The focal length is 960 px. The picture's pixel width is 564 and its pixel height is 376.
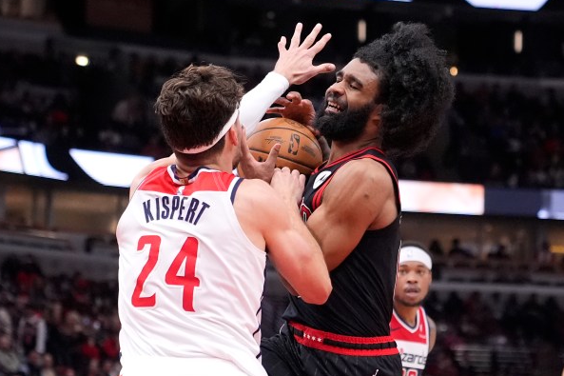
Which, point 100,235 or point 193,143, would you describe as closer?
point 193,143

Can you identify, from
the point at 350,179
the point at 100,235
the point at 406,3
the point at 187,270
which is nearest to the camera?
the point at 187,270

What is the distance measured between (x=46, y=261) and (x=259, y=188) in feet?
55.7

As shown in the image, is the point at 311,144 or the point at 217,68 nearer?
the point at 217,68

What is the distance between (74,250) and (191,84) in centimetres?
1743

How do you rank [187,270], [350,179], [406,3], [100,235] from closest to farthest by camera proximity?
[187,270], [350,179], [100,235], [406,3]

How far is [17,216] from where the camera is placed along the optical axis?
70.5ft

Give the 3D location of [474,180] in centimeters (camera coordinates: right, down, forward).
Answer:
(453, -18, 2259)

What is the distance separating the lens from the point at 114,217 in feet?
75.3

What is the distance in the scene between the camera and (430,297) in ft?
67.3

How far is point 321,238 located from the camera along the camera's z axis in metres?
3.92

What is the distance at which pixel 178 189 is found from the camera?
338 centimetres

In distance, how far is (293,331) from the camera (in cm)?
426

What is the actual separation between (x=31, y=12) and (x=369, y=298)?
70.4 ft

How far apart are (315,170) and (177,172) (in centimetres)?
108

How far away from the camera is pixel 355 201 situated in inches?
154

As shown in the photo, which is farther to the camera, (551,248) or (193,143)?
(551,248)

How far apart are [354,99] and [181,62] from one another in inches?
810

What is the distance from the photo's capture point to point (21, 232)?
1984 cm

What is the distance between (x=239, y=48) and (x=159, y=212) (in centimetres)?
2196

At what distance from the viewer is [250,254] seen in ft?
10.8

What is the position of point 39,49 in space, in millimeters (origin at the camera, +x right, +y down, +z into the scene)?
(-5920, -3366, 23400)

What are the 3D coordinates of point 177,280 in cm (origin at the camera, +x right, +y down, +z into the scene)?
(-35, 31, 323)
